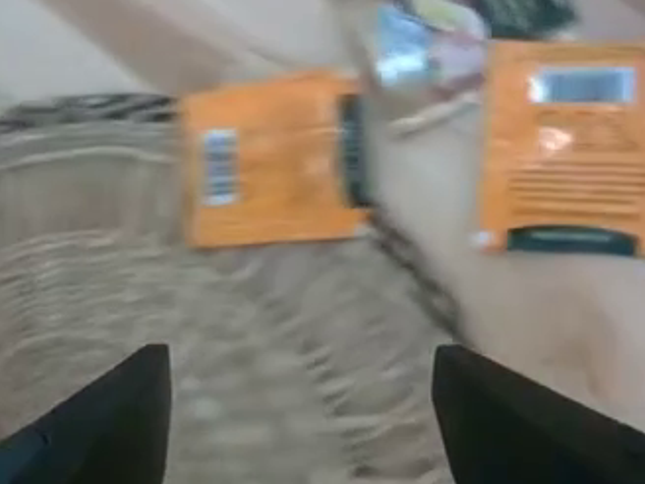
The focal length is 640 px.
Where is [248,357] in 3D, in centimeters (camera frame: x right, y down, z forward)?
(-3.1, 4.8, 26.3)

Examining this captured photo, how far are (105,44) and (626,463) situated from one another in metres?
0.274

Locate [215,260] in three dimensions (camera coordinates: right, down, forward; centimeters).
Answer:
(-4.6, 0.8, 26.7)

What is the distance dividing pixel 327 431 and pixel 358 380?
0.025 m

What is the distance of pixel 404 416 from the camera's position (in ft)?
0.817

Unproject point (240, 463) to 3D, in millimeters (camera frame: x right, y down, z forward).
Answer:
(-35, 93, 264)

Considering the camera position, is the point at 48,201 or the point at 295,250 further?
the point at 48,201

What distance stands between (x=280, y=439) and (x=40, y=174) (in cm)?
16.4

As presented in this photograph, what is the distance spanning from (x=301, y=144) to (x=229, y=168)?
3.2 cm

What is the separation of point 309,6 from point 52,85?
0.126 meters

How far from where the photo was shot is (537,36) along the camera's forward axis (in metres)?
0.243

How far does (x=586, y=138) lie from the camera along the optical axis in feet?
0.779

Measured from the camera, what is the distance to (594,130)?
237 millimetres

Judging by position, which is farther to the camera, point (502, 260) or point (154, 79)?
point (154, 79)

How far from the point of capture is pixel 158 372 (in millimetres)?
92

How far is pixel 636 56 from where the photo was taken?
23.6 centimetres

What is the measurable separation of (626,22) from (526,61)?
35mm

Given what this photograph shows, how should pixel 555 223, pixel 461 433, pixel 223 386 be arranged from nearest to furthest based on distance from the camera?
1. pixel 461 433
2. pixel 555 223
3. pixel 223 386

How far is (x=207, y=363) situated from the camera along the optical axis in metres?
0.267

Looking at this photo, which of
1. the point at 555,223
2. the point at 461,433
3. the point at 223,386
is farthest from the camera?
the point at 223,386

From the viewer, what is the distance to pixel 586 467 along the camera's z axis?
0.069 metres

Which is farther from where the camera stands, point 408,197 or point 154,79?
point 154,79

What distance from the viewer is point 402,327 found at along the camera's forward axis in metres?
0.250
